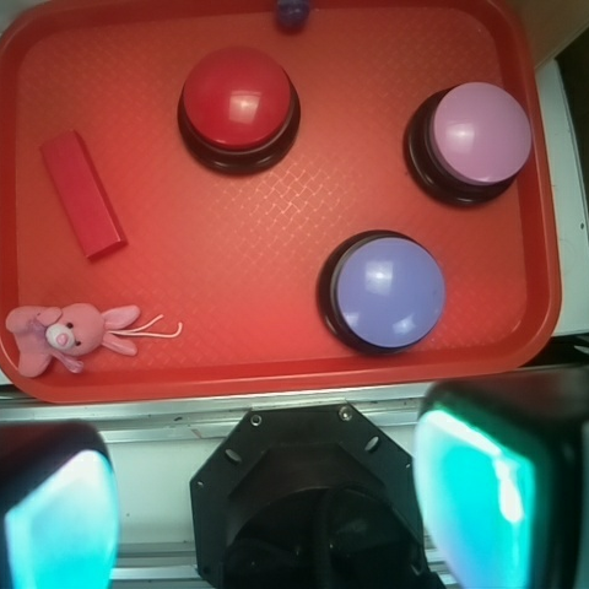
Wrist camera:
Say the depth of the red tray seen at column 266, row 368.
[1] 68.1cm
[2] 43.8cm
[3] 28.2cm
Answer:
[3]
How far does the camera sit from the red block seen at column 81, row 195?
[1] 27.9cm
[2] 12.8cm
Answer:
[1]
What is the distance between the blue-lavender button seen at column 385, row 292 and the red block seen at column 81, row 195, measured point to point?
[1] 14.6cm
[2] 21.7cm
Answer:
[2]
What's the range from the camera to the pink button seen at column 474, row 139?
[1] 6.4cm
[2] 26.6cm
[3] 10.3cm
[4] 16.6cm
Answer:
[2]
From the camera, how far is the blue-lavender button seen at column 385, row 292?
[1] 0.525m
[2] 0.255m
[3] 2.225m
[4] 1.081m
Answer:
[2]
